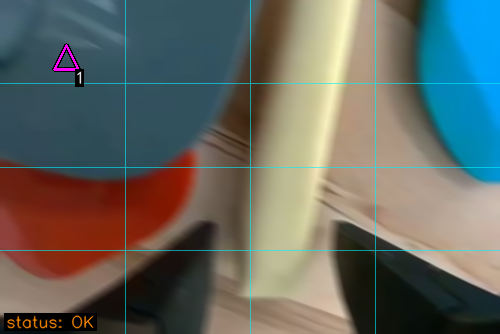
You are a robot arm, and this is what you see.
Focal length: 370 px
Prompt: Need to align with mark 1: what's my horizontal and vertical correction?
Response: Left 3.8 centimetres, up 5.2 centimetres.

